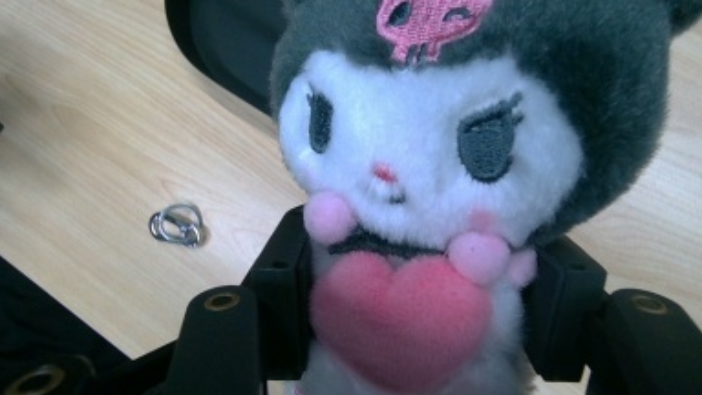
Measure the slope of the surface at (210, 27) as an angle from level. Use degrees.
1
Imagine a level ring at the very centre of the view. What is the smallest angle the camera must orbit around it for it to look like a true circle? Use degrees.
15
